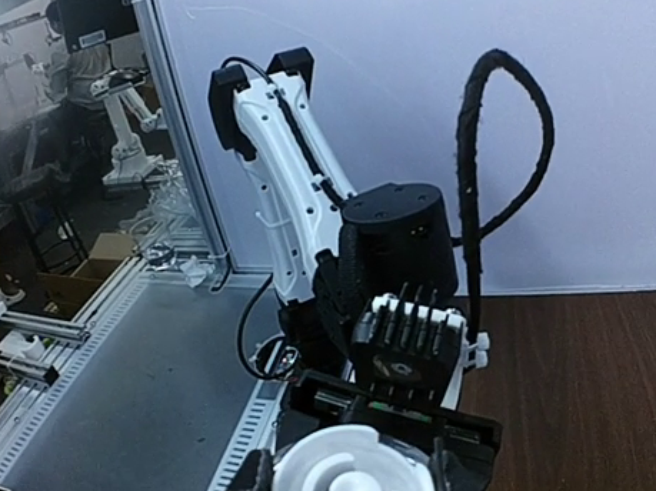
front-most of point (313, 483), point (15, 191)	point (313, 483)
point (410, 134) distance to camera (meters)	0.68
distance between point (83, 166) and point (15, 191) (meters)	1.49
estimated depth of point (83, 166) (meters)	3.60
